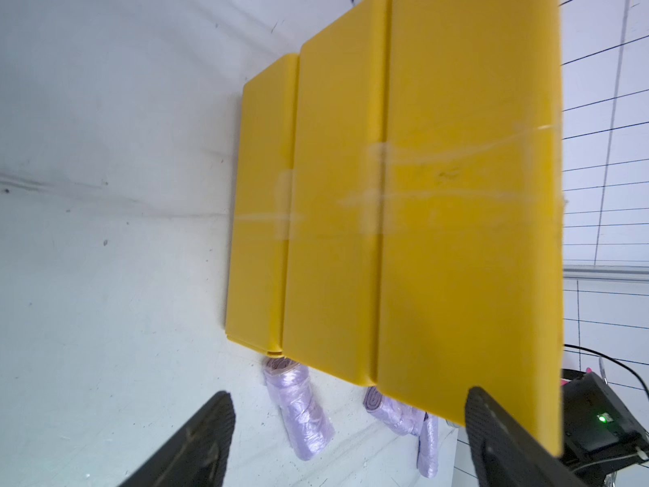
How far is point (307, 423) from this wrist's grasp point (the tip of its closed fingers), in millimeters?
200

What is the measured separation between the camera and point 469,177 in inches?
4.19

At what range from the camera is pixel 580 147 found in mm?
453

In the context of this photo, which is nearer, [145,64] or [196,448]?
[196,448]

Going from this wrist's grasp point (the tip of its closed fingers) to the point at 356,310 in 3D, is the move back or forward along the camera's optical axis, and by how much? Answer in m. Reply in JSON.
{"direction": "forward", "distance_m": 0.043}

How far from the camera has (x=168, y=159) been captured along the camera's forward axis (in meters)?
0.208

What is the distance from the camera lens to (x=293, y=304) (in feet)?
0.565

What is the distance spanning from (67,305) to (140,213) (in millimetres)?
64

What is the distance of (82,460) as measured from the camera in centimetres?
17.3

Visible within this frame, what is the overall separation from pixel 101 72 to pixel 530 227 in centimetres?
24.8

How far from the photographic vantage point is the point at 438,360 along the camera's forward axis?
112mm

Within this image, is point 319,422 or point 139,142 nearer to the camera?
point 139,142

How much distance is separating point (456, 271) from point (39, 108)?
231 millimetres

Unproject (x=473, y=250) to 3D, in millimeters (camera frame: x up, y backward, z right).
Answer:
(-3, -105, 59)

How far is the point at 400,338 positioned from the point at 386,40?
5.45 inches

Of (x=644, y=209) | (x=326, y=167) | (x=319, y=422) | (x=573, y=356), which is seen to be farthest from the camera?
(x=573, y=356)

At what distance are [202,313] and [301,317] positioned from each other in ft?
0.336

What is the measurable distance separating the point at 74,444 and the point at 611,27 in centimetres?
64.6

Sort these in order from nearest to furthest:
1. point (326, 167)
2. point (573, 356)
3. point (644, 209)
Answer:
1. point (326, 167)
2. point (644, 209)
3. point (573, 356)

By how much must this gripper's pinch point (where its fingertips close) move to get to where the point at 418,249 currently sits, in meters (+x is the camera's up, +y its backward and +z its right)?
(0.048, -0.025, 0.036)

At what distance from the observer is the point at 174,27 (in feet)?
0.694

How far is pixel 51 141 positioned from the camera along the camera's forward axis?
16.5cm

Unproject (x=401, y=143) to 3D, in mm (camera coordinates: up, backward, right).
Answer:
(44, -127, 37)

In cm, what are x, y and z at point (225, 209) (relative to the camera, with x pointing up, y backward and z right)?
(2.7, -23.9, -8.3)

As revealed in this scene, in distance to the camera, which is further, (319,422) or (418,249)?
(319,422)

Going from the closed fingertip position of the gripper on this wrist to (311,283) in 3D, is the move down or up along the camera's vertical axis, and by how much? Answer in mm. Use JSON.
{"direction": "up", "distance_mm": 29}

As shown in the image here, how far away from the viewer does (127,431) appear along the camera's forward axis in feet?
0.619
